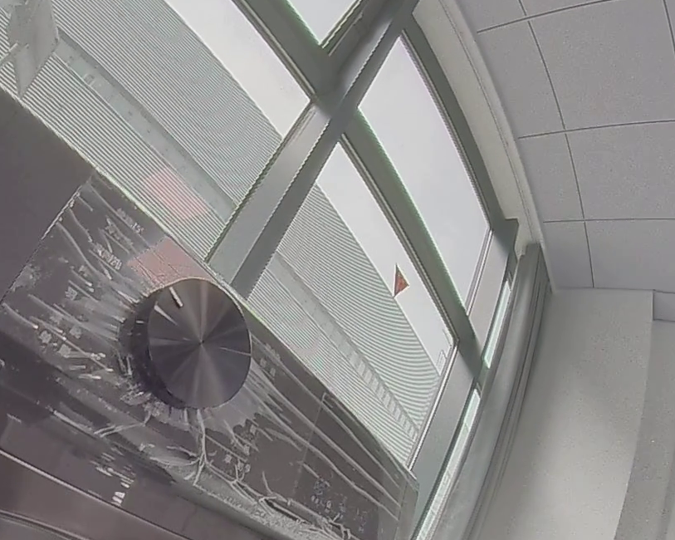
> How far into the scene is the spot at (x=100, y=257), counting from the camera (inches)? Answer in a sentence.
I'd estimate 6.4 inches.
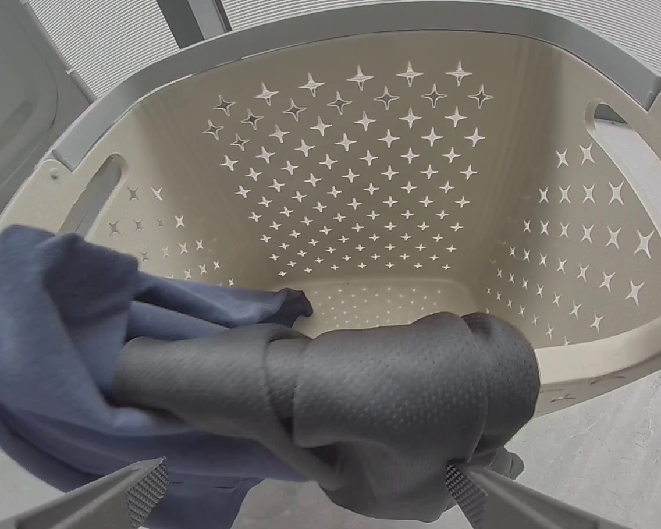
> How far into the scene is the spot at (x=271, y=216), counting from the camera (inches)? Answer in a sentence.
I'd estimate 14.6 inches.
